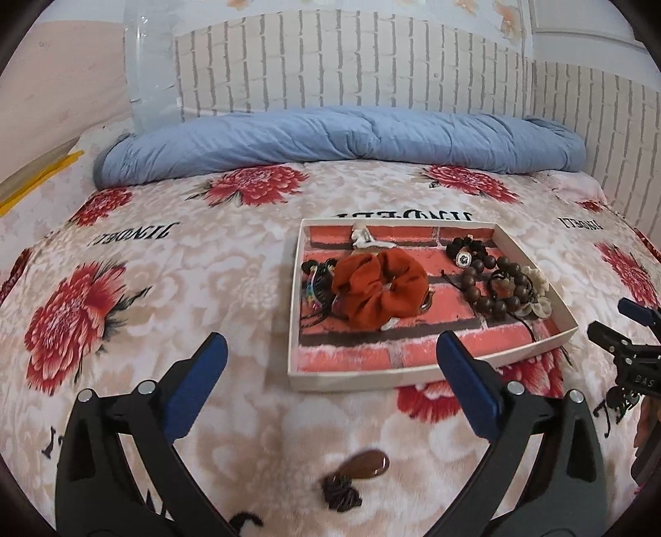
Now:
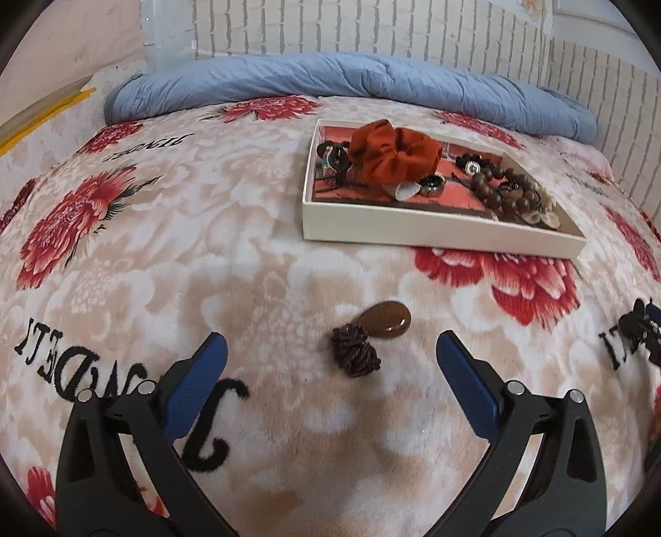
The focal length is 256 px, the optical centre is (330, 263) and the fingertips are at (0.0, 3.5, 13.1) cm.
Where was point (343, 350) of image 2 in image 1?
[331, 498]
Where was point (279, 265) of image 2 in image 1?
[273, 418]
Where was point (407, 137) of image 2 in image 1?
[393, 262]
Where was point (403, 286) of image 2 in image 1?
[385, 431]
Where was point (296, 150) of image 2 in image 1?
[282, 259]
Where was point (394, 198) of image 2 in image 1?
[379, 329]
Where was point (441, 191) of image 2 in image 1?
[429, 304]
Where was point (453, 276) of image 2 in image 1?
[433, 410]
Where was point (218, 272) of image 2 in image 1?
[221, 425]
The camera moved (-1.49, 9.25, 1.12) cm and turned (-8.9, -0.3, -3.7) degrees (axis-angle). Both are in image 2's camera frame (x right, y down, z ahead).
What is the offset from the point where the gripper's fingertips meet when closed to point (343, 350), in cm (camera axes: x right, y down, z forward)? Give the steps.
Match in image 1: (331, 498)
Lens distortion: too large to triangulate
Depth ≈ 12.9 cm
Right of the camera ≈ 0.7 cm
Down from the camera ≈ 4.6 cm
Offset = (right, down, depth) − fingertips = (0.7, 4.6, 12.9) − (0.0, 3.5, 13.1) = (0.7, 1.1, -0.2) cm
Between the fingers? maybe
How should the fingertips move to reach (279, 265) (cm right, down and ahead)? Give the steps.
Match in image 1: (273, 418)
Lens distortion: too large to triangulate
Depth ≈ 18.1 cm
Right of the camera = (x − centre x) × depth ÷ focal length = (279 − 330) × 18.1 ÷ 256 = -3.6 cm
Down from the camera = (y − centre y) × depth ÷ focal length = (265 − 263) × 18.1 ÷ 256 = 0.1 cm
Offset = (right, down, depth) − fingertips = (-3.6, 0.1, 18.1) − (0.0, 3.5, 13.1) = (-3.6, -3.4, 5.0) cm
Between the fingers? no
